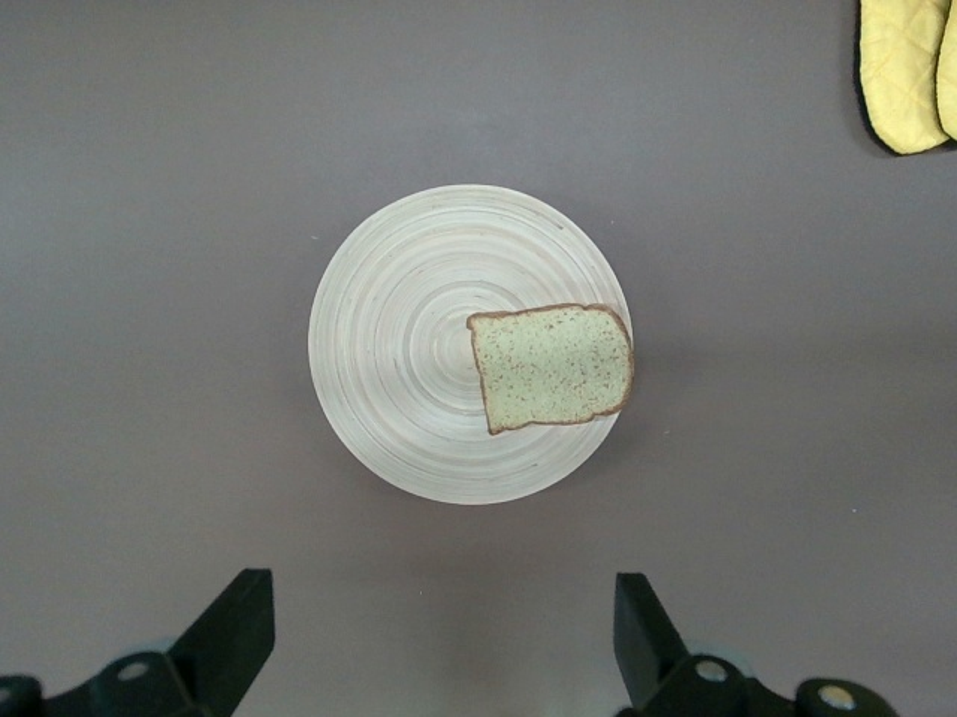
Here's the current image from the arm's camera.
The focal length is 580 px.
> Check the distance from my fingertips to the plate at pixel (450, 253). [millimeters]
401
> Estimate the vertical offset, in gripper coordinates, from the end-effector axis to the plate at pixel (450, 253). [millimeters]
132 up
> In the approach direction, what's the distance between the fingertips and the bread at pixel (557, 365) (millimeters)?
363
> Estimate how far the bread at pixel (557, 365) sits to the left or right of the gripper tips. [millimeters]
76 to the right
